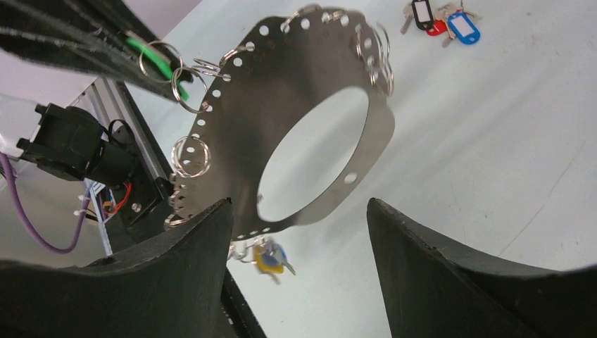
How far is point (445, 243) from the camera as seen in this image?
0.293ft

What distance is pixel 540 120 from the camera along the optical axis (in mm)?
293

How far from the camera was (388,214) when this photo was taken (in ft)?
0.385

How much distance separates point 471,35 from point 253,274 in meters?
0.379

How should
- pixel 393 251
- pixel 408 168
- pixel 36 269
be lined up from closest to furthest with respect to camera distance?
pixel 36 269
pixel 393 251
pixel 408 168

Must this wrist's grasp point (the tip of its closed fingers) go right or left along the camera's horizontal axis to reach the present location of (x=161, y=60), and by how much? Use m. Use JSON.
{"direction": "left", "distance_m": 0.064}

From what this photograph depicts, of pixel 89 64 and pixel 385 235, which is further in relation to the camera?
pixel 89 64

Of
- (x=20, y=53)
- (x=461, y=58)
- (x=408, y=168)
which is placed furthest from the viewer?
(x=461, y=58)

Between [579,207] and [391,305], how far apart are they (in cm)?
25.1

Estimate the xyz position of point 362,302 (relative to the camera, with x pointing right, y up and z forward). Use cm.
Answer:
(6.0, -12.9, 29.4)

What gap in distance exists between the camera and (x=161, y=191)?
0.451 metres

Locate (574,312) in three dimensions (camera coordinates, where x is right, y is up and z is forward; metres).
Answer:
(0.037, -0.019, 0.041)

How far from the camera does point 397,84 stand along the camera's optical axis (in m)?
0.370

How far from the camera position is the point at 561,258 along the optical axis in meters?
0.248

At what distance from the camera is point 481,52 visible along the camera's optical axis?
1.126 feet

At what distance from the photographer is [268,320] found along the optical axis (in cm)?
32.5

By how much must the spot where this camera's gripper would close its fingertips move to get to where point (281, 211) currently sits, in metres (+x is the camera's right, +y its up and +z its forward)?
(-0.022, -0.033, 0.217)

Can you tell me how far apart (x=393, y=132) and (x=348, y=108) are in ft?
0.224

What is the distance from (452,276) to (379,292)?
248 millimetres

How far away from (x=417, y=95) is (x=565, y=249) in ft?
0.668

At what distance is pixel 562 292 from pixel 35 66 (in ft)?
2.691

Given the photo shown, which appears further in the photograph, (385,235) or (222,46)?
(222,46)

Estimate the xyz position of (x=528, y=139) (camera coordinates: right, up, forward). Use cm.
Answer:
(22.1, 3.0, 29.1)

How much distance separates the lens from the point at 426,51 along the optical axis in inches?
14.60

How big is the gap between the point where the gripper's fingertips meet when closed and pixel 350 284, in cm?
19.0

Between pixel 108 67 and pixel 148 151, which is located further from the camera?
pixel 148 151

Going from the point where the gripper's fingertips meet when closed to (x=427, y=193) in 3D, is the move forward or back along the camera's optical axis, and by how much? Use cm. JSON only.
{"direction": "forward", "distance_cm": 15.9}
